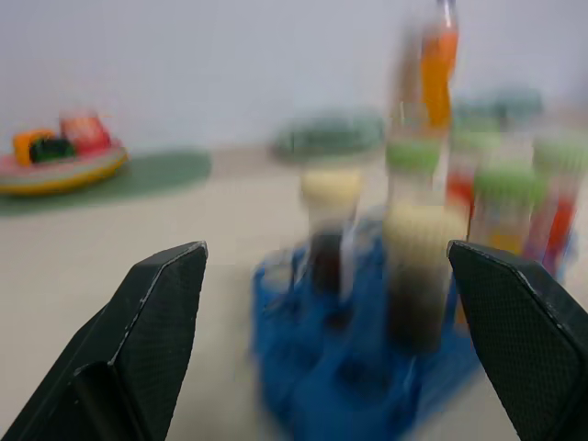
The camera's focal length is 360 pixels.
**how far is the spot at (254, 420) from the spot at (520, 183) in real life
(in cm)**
18.3cm

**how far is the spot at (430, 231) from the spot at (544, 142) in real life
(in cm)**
13.5cm

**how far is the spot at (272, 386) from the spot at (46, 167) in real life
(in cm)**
50.3cm

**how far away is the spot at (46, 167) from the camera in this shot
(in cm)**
50.7cm

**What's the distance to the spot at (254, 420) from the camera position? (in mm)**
196mm

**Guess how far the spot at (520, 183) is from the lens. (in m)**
0.174m

